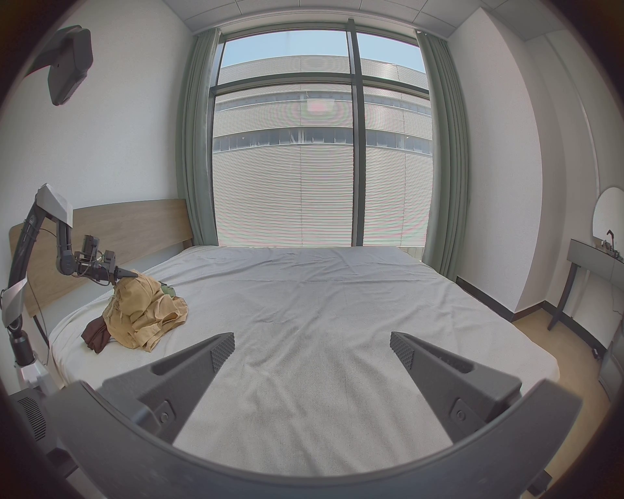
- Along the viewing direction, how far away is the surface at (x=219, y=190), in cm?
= 147.7
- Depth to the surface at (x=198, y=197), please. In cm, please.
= 132.7
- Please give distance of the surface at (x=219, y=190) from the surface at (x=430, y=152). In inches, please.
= 82.7
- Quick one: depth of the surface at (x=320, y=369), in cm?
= 35.7
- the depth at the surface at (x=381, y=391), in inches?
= 11.1
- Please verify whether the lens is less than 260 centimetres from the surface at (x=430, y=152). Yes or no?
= Yes
